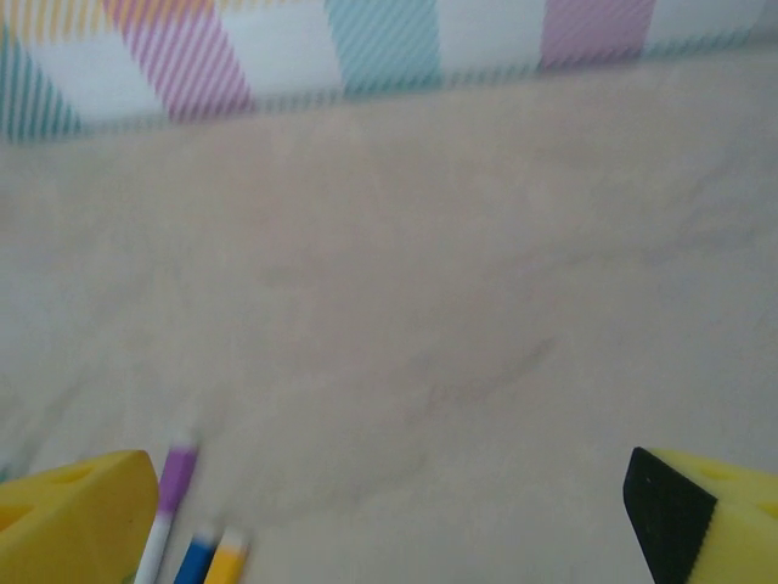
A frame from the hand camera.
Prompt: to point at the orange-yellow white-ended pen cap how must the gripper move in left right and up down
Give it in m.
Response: Left 0.075 m; down 0.141 m

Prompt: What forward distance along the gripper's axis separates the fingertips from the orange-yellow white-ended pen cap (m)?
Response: 0.081 m

